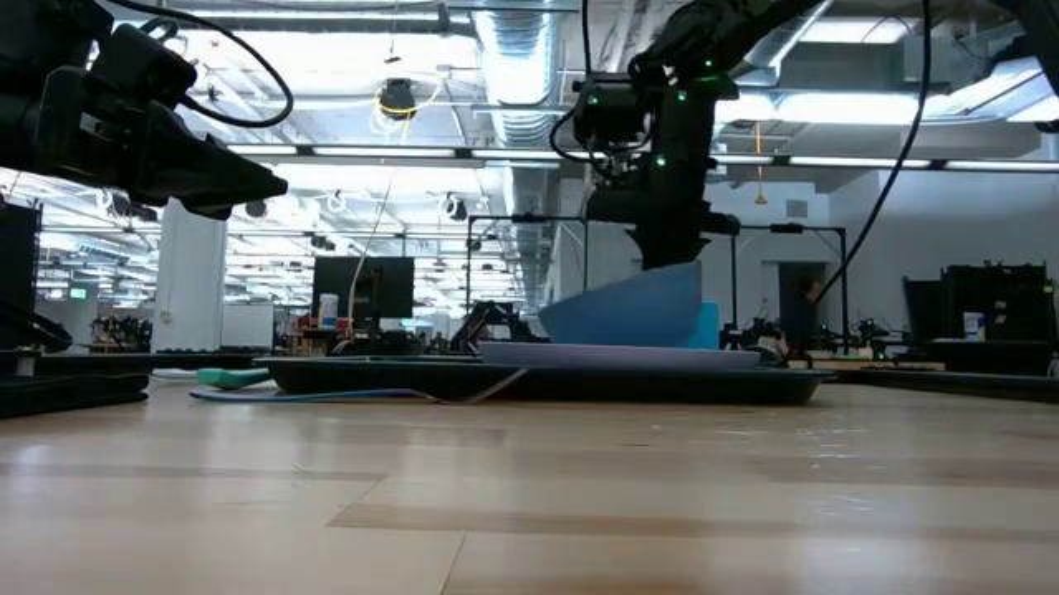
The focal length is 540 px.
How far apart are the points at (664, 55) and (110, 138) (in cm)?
43.3
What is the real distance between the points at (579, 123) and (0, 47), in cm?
44.1
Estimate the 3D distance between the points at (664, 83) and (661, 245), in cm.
16.0
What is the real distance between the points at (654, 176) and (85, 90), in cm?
42.3
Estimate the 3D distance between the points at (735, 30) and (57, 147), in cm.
50.4
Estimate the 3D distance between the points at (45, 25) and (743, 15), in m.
0.538
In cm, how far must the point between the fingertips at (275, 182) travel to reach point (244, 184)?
2.5
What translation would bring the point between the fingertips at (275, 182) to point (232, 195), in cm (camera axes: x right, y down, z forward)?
-3.8, 0.7, 1.3
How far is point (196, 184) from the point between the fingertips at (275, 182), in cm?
5.0
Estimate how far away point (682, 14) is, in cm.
49.3
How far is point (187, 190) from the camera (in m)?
0.363
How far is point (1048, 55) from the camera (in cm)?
42.0
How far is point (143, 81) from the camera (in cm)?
37.3
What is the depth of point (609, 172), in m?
0.544
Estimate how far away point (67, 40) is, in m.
0.380
